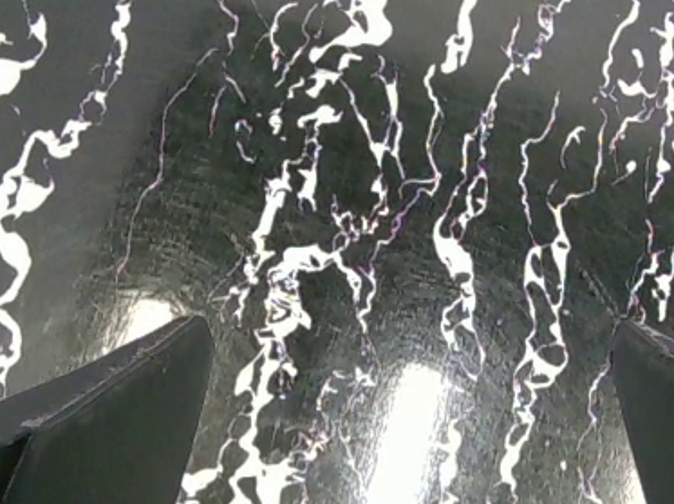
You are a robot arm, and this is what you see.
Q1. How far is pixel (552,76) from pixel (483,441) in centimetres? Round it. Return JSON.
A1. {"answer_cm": 21}

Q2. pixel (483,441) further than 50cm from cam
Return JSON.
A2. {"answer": false}

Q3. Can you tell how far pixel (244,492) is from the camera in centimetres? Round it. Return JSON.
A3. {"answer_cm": 36}

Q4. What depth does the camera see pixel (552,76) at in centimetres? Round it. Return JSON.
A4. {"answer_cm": 40}

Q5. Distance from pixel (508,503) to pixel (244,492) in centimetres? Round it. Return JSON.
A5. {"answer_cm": 14}

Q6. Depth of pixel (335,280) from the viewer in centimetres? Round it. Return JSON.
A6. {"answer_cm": 37}

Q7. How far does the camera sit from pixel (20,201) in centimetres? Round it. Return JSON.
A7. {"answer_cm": 36}

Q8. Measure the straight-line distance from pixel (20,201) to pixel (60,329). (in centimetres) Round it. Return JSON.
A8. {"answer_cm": 7}

